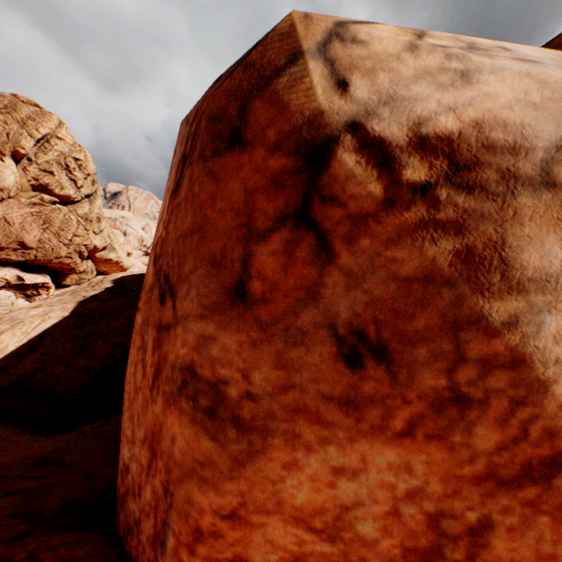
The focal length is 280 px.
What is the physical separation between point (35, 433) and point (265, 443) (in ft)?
33.5

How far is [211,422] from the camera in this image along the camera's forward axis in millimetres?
2641

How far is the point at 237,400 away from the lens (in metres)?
2.48

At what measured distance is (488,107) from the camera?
2.19 m

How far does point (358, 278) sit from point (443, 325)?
0.69 meters

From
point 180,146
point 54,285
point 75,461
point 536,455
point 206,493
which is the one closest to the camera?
point 536,455

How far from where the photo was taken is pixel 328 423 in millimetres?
2318

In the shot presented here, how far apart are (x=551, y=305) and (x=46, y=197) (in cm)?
5489

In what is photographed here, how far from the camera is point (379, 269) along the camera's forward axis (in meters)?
2.05

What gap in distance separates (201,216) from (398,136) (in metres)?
1.73

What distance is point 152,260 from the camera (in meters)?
3.82

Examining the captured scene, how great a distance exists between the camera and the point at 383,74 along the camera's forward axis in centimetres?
221

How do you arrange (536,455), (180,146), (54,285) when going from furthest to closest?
(54,285) > (180,146) > (536,455)

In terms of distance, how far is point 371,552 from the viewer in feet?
8.01

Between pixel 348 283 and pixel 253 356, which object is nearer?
pixel 348 283

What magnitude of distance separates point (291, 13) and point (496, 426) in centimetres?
364

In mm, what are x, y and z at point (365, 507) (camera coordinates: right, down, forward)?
(718, 1923, 2381)

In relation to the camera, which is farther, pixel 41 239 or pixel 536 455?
pixel 41 239

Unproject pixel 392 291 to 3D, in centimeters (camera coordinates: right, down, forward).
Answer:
(82, 8, 206)

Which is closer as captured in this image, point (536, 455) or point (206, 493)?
point (536, 455)

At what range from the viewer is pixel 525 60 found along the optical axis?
2.68 meters

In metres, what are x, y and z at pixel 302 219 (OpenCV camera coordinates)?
(0.16, -0.46, 2.12)

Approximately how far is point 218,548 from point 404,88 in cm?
443
